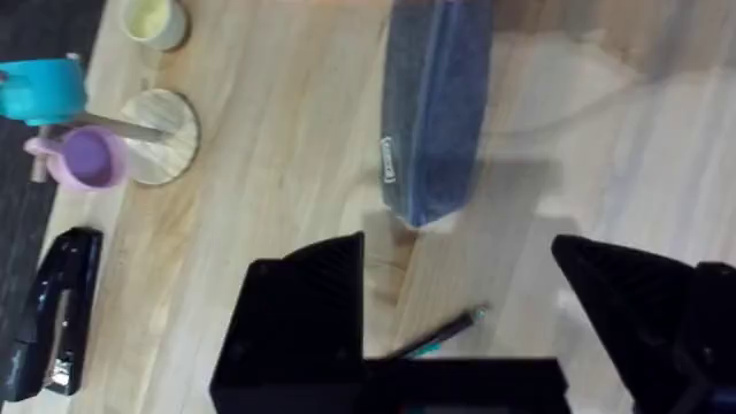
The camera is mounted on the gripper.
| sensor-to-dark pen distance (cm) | 38 |
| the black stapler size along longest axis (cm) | 17 |
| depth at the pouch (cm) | 30 |
